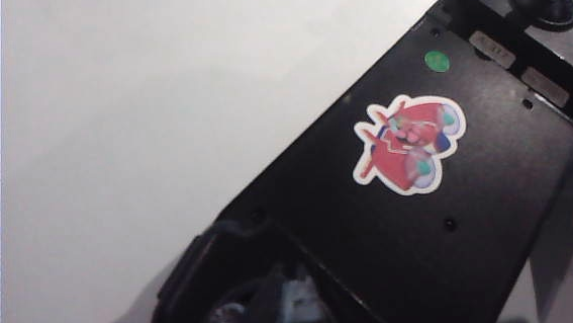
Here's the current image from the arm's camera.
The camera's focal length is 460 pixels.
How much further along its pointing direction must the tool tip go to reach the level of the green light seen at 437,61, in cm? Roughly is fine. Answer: 11 centimetres ahead.
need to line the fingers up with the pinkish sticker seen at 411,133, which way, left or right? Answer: Easy: right.
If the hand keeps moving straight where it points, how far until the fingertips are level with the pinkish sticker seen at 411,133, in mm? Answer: 77 millimetres along the approach axis.
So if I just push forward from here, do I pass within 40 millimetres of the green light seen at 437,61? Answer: no
